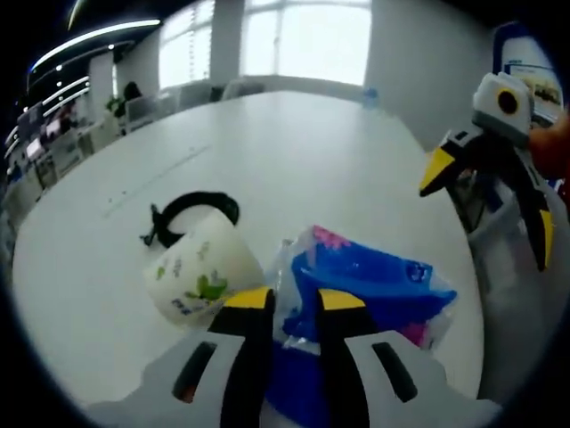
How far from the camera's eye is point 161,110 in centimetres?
189.4

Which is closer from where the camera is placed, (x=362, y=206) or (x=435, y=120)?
(x=362, y=206)

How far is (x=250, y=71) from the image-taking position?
85.85 inches

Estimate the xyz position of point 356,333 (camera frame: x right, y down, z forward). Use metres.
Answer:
(0.026, 0.050, 0.061)

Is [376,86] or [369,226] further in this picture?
[376,86]

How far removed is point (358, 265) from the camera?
13.2 cm

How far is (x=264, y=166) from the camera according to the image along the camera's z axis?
0.338 metres

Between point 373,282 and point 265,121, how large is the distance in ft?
2.001

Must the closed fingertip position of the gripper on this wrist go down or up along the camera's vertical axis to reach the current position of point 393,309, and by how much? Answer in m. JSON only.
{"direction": "down", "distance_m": 0.019}

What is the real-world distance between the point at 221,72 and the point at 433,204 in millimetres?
3209

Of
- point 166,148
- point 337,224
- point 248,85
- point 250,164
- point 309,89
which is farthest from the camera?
point 248,85

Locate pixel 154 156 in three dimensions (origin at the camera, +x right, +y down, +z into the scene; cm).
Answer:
(-34.6, -13.1, 36.7)

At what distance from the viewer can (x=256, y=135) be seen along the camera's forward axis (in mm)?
478

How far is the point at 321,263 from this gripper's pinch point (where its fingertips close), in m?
0.027

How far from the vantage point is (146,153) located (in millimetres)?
381

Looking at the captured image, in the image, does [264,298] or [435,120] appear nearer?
[264,298]

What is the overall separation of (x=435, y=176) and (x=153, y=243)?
0.951 feet

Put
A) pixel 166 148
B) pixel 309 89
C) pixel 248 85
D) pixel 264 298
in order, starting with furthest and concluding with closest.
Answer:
1. pixel 248 85
2. pixel 309 89
3. pixel 166 148
4. pixel 264 298

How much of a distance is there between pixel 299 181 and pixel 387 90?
2.160 metres

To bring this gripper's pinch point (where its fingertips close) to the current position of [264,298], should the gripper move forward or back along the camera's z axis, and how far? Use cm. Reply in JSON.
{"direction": "back", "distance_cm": 2.9}

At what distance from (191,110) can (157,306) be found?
3.600ft

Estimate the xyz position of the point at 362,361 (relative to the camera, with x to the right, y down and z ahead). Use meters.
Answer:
(0.023, 0.051, 0.044)

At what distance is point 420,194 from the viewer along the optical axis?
4.59 inches

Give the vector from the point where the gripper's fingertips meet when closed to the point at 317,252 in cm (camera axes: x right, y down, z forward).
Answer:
(2.1, -1.8, 1.4)

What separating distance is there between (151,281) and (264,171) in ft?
0.843

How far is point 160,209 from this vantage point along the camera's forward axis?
227mm

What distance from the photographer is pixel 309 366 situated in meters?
0.100
